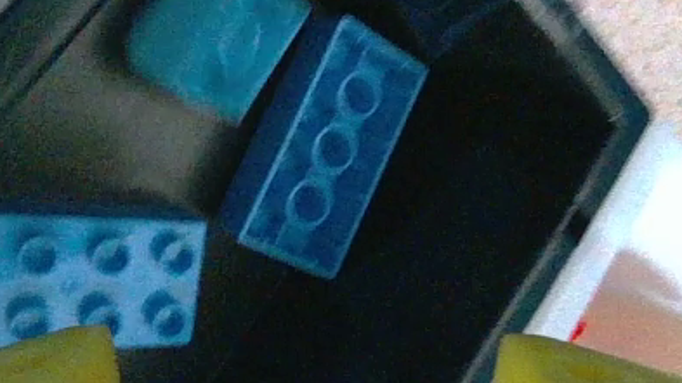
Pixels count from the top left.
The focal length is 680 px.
**Question:** Which direction, right or left, should a viewer glance to move from the blue lego seen at (323, 141) over to the blue brick seen at (4, 279) in this picture?
Options: left | right
**Answer:** left

**Question:** Suppose the robot is aiming for the blue lego seen at (323, 141) but is positioned above the blue brick seen at (4, 279) by mistake. To fix this, should it move right or left?
Options: right | left
**Answer:** right

